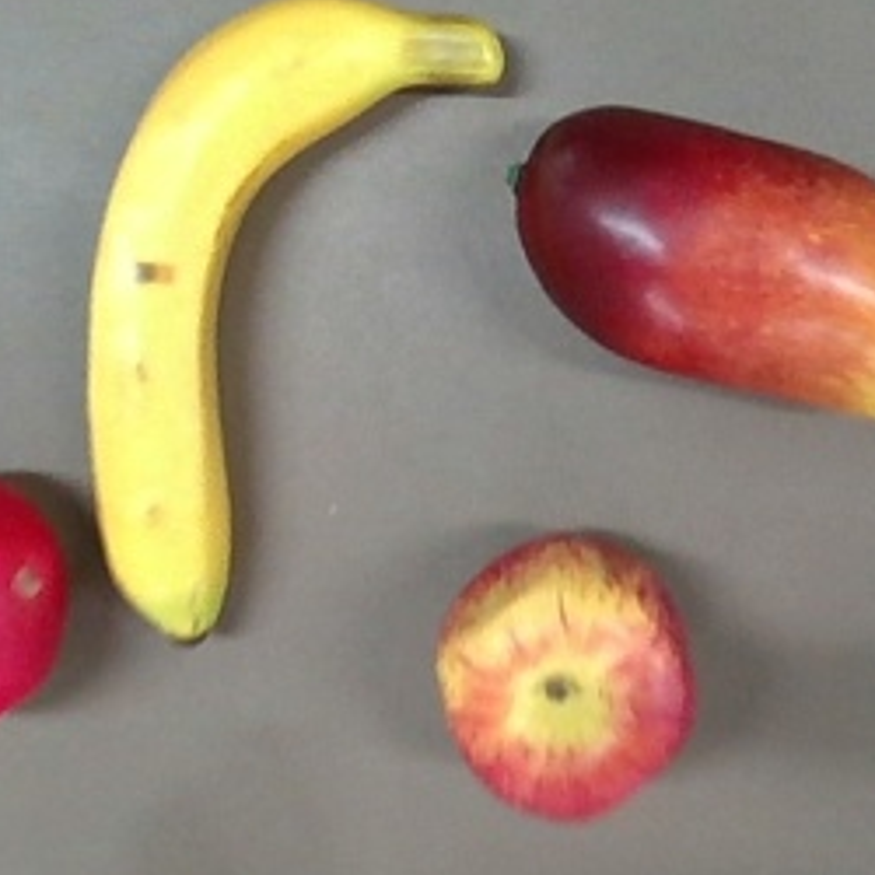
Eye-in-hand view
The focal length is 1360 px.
Reading the objects left to right like words in a sentence, does the banana come after or before the apple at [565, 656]?
Options: after | before
Answer: before
Suppose a hand passes sideways just in front of the lens, blocking the smooth red fruit at [719, 253] later than the banana. From which side, right or left, did it enter?
Options: left | right
Answer: left
If the items were numbered upward starting from the bottom of the picture, which of the apple or the smooth red fruit at [719, 253] gets the smaller number?
Options: the apple | the smooth red fruit
Answer: the apple
Which piece, left or right, would the apple land in if the picture were sliced top to bottom at a point between the apple and the smooth red fruit at [719, 253]?
Options: right | left
Answer: left
